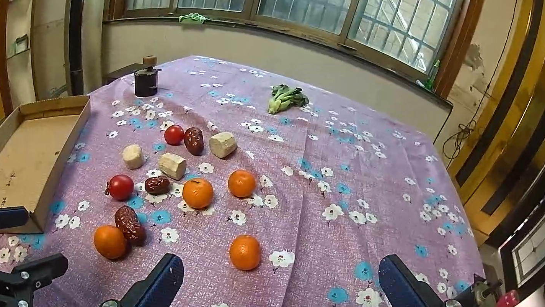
The orange seen at (x=245, y=249) has a width of 0.029 m.
Of the green vegetable seen at (x=285, y=97) and the red tomato seen at (x=119, y=185), the one farther from the camera is the green vegetable.
Seen from the camera, the orange seen at (x=245, y=249) lies at a depth of 0.207 m.
